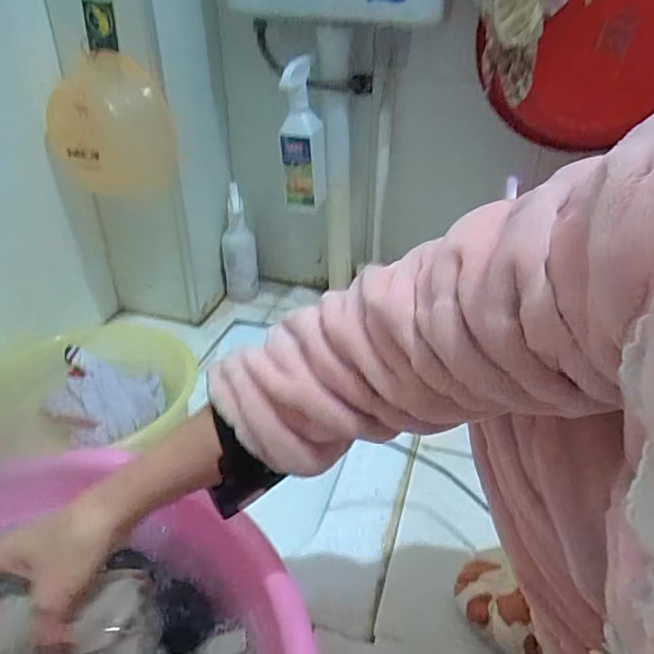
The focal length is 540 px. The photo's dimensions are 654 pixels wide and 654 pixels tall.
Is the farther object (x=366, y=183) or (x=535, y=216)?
(x=366, y=183)

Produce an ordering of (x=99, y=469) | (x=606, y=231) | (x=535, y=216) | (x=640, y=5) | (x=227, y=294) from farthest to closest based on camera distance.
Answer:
(x=227, y=294) > (x=640, y=5) > (x=99, y=469) > (x=535, y=216) > (x=606, y=231)

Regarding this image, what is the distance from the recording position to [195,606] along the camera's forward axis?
488 millimetres

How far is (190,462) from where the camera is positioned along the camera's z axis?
368 mm

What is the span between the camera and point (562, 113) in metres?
0.779

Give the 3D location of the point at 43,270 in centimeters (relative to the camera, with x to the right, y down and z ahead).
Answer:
(-54.5, -10.9, 104.1)

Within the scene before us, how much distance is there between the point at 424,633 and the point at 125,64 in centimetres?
86.8

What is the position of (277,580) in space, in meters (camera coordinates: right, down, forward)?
(-0.041, 0.213, 0.455)

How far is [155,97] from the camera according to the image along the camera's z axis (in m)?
0.822

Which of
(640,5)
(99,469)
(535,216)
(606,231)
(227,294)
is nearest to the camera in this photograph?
(606,231)

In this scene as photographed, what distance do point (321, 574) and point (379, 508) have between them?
12.1 centimetres

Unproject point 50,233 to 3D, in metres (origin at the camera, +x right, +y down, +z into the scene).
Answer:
(-0.517, -0.175, 1.016)

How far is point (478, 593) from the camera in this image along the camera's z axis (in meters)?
0.579

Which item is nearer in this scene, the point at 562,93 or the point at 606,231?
the point at 606,231

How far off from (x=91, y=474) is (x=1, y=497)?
86 mm

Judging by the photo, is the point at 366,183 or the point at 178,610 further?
the point at 366,183

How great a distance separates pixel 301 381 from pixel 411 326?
0.261 ft

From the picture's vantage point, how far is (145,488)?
35.8 cm

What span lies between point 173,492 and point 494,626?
38.3 centimetres

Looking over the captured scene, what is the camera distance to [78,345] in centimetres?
88.9

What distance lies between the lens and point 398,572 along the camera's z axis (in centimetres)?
65.3

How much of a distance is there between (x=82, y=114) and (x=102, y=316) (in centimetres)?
45.1

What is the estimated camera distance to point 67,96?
2.471 feet
